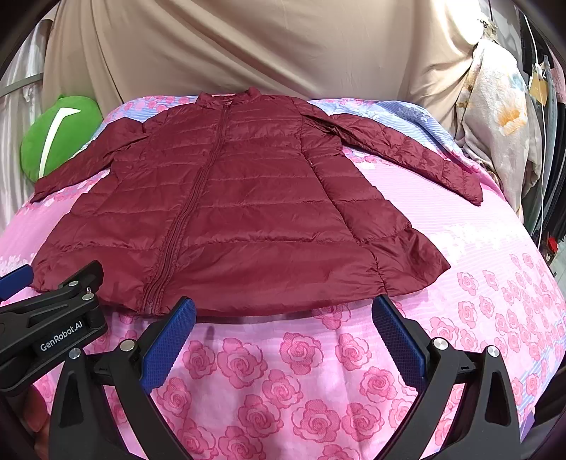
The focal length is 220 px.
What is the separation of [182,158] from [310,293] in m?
0.313

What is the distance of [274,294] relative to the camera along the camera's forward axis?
16.3 cm

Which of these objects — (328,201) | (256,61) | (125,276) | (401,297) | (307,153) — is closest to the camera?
(125,276)

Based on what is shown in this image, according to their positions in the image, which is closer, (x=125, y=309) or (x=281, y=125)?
(x=125, y=309)

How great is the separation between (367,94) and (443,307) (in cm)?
72.3

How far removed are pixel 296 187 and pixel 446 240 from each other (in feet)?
0.769

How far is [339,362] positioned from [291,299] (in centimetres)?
6.4

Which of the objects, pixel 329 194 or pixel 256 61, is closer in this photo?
pixel 329 194

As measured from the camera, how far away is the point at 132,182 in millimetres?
280

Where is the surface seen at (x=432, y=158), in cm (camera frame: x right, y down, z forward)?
(36.9, -19.2, 43.1)

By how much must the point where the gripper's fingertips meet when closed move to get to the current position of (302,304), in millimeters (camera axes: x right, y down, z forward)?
(13, 16, 32)

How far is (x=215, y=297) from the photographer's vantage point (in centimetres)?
15.8

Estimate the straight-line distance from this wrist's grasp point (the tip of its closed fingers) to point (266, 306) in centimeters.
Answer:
3.6

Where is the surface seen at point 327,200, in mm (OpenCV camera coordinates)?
(53, -43, 265)

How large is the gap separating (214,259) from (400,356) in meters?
0.161

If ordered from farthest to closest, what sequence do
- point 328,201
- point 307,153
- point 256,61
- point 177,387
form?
point 256,61, point 307,153, point 328,201, point 177,387

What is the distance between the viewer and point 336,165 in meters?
0.342

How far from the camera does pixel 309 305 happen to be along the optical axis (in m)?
0.162

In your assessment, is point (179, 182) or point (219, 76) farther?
point (219, 76)

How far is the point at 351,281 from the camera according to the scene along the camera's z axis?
0.580ft

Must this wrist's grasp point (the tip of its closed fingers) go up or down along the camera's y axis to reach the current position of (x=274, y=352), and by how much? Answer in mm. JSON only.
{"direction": "down", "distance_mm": 53}

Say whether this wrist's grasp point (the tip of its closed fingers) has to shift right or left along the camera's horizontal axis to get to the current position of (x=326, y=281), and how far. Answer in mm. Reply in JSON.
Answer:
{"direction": "right", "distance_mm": 34}

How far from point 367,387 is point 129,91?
86.2cm

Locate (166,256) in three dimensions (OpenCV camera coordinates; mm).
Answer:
(-111, 20, 186)

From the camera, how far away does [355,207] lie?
0.256m

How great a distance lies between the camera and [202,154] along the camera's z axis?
0.352 metres

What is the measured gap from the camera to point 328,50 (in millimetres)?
475
